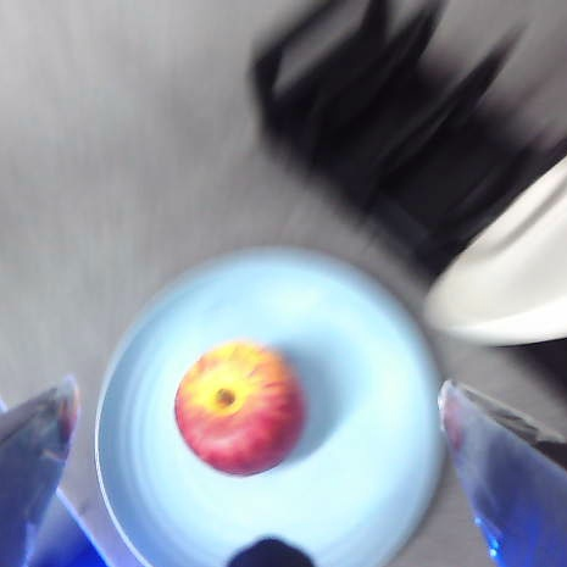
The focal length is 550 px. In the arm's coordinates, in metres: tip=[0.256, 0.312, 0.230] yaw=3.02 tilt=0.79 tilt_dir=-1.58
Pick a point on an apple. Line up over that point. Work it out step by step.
Apple: at (240, 409)
Spot straight below the gripper: (301, 491)
Error right in the image: about -0.027 m
Error up in the image: about 0.034 m
Image right, in the arm's axes = (cos(yaw), sin(yaw)) = (cos(3.02), sin(3.02)) = (-0.993, 0.121)
Image up, in the arm's axes = (-sin(yaw), cos(yaw)) = (-0.121, -0.993)
Move = error right * image right + error up * image up = -0.027 * (-0.993, 0.121) + 0.034 * (-0.121, -0.993) = (0.023, -0.037) m
Goal = tip + move = (0.256, 0.312) + (0.023, -0.037) = (0.279, 0.275) m
Length of the move = sqrt(0.023^2 + (-0.037)^2) = 0.044 m
Lined up to begin with (within 0.02 m)? 0.044 >= 0.02, so no
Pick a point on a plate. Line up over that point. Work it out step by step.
Plate: at (327, 340)
Spot straight below the gripper: (301, 491)
Error right in the image: about 0.018 m
Error up in the image: about 0.090 m
Image right, in the arm's axes = (cos(yaw), sin(yaw)) = (cos(3.02), sin(3.02)) = (-0.993, 0.121)
Image up, in the arm's axes = (-sin(yaw), cos(yaw)) = (-0.121, -0.993)
Move = error right * image right + error up * image up = 0.018 * (-0.993, 0.121) + 0.090 * (-0.121, -0.993) = (-0.029, -0.087) m
Goal = tip + move = (0.256, 0.312) + (-0.029, -0.087) = (0.227, 0.225) m
Length of the move = sqrt((-0.029)^2 + (-0.087)^2) = 0.092 m
Lined up to begin with (within 0.02 m)? 0.092 >= 0.02, so no
